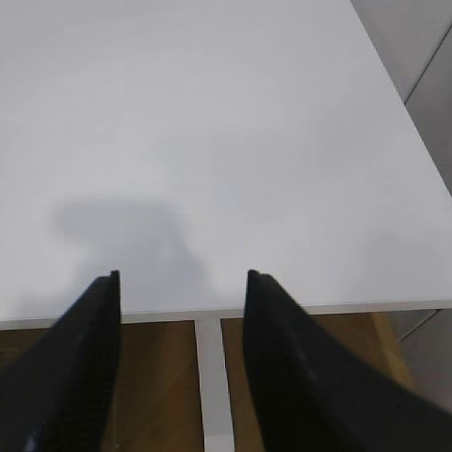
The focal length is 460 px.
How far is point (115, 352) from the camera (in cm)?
11.1
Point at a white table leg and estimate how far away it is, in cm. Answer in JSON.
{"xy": [206, 355], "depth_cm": 107.9}
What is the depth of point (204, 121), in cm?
43.7
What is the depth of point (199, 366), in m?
1.063
